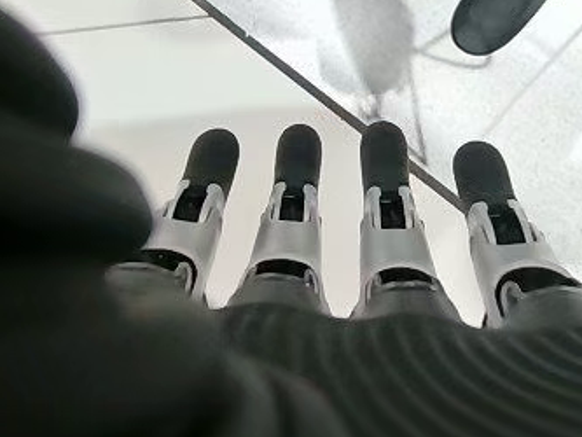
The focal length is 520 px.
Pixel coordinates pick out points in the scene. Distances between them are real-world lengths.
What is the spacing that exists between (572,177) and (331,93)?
27.8 centimetres

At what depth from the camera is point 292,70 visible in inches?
22.45

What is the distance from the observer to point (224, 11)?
1.889ft

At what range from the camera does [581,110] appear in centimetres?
53.4

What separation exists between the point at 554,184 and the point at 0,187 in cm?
60.6

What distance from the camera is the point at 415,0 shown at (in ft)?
1.709

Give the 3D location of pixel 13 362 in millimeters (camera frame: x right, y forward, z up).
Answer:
(-26, 52, -13)

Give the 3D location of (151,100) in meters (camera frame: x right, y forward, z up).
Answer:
(-0.095, 0.352, 0.081)

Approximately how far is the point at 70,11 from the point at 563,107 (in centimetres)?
48.0

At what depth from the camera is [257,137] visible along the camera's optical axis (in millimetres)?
399

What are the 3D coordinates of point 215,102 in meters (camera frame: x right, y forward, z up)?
(-0.058, 0.397, 0.090)

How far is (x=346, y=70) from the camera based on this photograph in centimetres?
56.3

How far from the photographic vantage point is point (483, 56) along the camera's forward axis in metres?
0.530

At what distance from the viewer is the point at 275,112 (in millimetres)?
444

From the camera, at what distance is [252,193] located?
34.9 centimetres

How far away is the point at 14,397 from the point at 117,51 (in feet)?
1.186
